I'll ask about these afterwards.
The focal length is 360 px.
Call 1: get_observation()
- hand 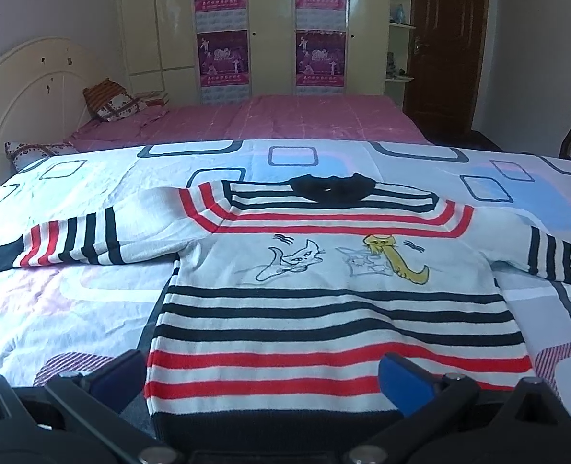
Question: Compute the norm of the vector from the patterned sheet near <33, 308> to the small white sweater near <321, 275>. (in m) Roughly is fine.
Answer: 0.38 metres

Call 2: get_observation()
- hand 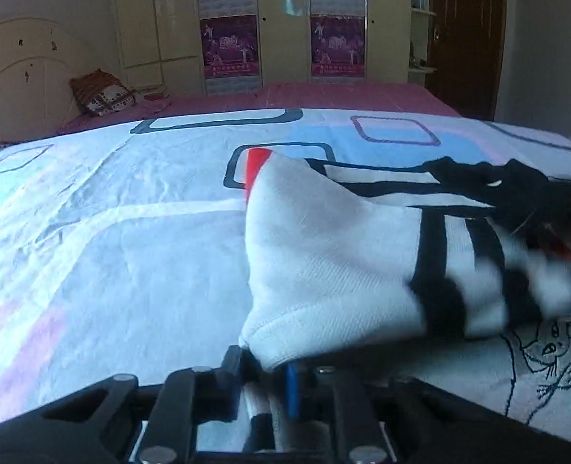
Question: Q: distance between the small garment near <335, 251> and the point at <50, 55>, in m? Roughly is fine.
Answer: 1.75 metres

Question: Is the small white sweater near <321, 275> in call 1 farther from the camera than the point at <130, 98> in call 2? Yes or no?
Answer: no

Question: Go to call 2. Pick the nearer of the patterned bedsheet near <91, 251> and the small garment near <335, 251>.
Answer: the small garment

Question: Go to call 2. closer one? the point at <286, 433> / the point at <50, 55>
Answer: the point at <286, 433>

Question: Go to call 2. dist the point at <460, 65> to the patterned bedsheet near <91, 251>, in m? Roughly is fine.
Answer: 3.45 metres

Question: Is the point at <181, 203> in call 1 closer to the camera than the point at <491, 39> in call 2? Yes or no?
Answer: yes

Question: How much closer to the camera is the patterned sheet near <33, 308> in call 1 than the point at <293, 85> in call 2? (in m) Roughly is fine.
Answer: 1.44 metres

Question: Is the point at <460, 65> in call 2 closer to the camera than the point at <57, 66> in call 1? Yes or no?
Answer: no

